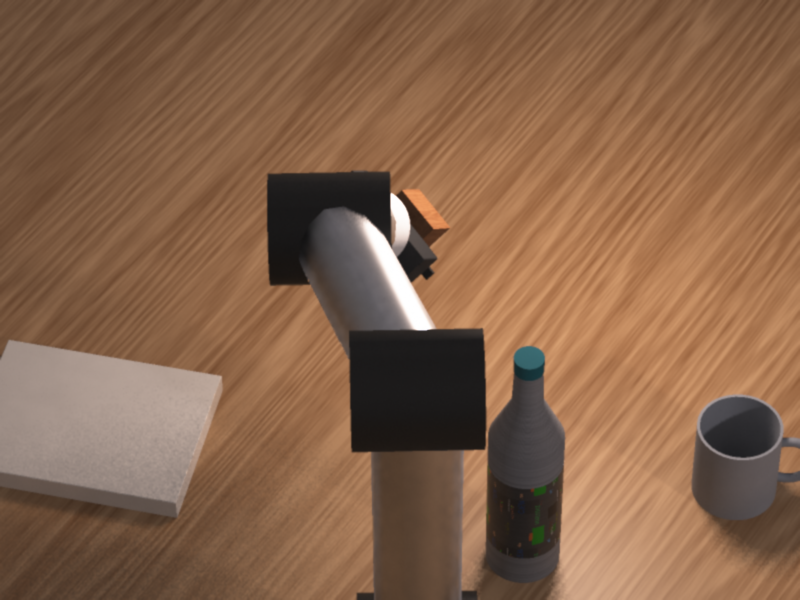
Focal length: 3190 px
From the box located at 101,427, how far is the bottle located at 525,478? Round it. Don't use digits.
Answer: fifty centimetres
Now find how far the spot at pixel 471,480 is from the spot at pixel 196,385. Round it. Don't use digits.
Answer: thirty-one centimetres
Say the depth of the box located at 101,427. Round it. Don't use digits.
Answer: three hundred thirty-six centimetres
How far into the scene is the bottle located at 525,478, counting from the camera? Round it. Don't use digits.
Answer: three hundred twelve centimetres
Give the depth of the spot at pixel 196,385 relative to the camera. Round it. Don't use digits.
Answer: three hundred forty centimetres
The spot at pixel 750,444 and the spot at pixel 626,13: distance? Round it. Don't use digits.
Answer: seventy-one centimetres
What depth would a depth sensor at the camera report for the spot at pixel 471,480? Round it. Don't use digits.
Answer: three hundred thirty-four centimetres
